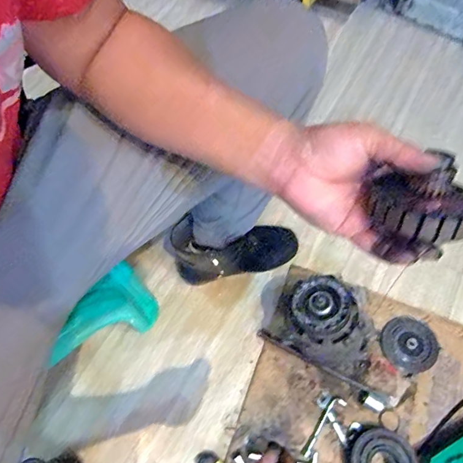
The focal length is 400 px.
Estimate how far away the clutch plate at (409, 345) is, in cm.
75.9
